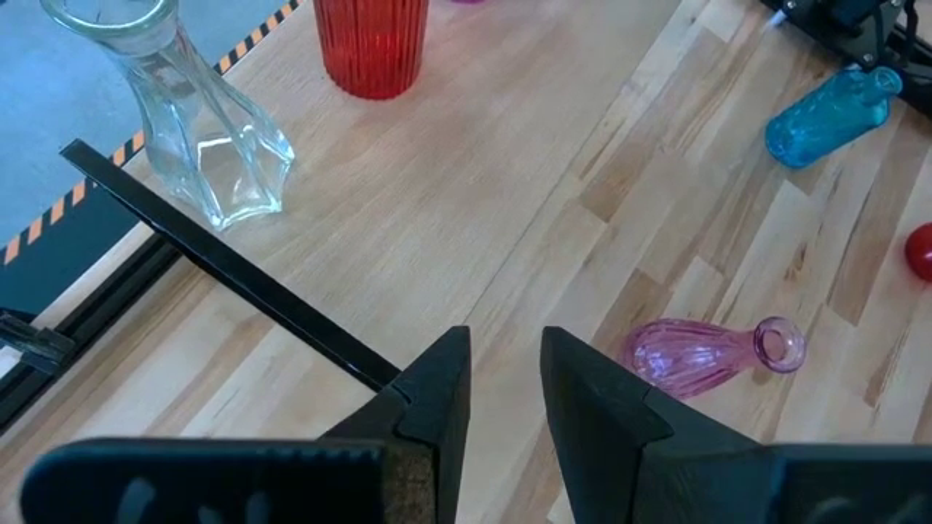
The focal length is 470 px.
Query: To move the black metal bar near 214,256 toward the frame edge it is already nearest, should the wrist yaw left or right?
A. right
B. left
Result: A. right
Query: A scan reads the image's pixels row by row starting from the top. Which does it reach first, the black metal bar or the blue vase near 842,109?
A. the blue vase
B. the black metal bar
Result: A. the blue vase
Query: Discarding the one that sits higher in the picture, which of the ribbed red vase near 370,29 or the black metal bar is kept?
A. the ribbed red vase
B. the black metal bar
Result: B. the black metal bar
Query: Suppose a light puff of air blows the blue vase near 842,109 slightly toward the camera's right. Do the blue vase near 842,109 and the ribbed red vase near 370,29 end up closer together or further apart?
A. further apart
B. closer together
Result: A. further apart
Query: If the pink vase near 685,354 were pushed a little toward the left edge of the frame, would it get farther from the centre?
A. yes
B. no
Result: B. no
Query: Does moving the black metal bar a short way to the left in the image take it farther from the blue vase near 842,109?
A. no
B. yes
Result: B. yes
